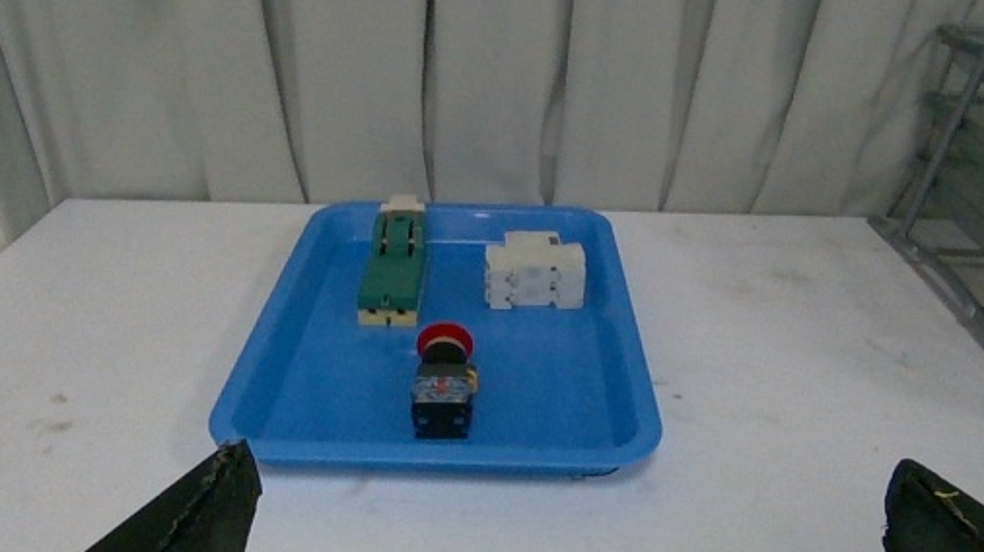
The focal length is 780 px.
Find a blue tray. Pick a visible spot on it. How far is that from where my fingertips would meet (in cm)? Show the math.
Where the fingertips would meet: at (555, 453), depth ≈ 10.2 cm
Blue tray: at (317, 389), depth ≈ 52.7 cm
Forward = object depth - fingertip depth = 52.7 - 10.2 = 42.5 cm
Right of the fingertips ≈ -12.4 cm
Down from the fingertips ≈ 4.7 cm
Distance = sqrt(forward^2 + right^2 + down^2) = sqrt(42.5^2 + (-12.4)^2 + 4.7^2) = 44.5 cm
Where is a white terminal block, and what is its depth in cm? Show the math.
Location: (533, 269)
Opposite edges: (487, 270), (584, 270)
Span in the image = 584 - 487 = 97 px
True span ≈ 7.5 cm
Depth = focal length * true span / span in the image = 780 * 7.5 / 97 = 60.3 cm
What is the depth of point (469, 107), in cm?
70.1
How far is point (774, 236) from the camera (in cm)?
73.6
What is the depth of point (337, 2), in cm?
65.5
